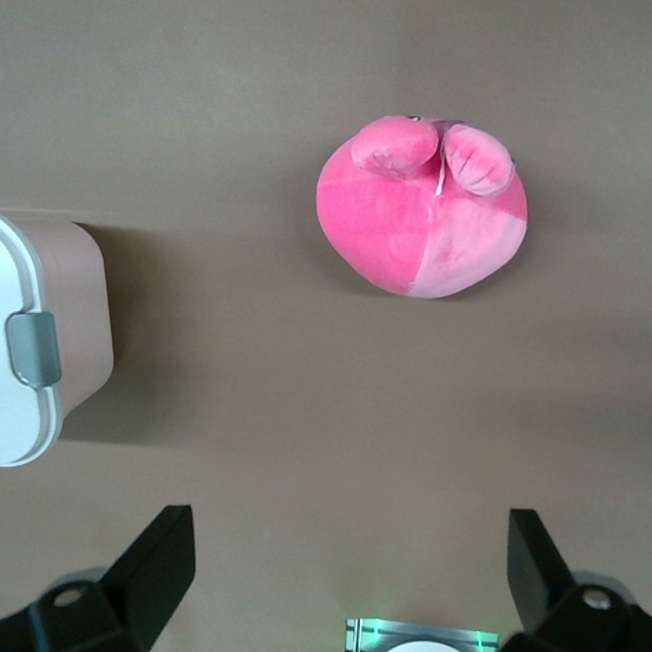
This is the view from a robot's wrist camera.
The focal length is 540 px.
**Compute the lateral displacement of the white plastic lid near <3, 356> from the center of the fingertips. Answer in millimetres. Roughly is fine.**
Left by 316 millimetres.

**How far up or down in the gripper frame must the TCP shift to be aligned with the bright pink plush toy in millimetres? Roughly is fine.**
Up by 130 millimetres.

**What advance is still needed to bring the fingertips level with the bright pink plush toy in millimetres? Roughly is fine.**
251 millimetres.

